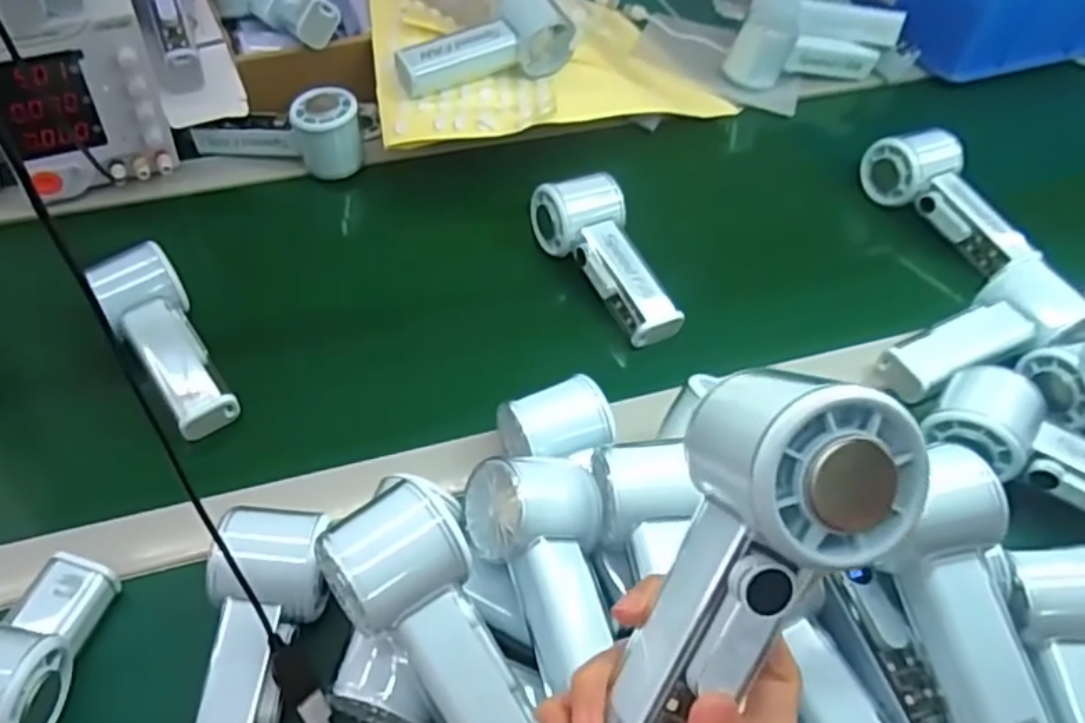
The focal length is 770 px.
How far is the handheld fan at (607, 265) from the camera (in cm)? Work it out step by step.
Edges: (562, 181), (644, 346)
Real size ≈ 14.3 cm
Size in pixels = √((644 - 562)² + (346 - 181)²) = 184 px
Depth = focal length × real size / size in pixels = 770 × 14.3 / 184 = 59.8 cm
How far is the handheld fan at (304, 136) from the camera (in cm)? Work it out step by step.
Edges: (189, 131), (362, 166)
Real size ≈ 15.3 cm
Size in pixels = √((362 - 189)² + (166 - 131)²) = 177 px
Depth = focal length × real size / size in pixels = 770 × 15.3 / 177 = 66.6 cm
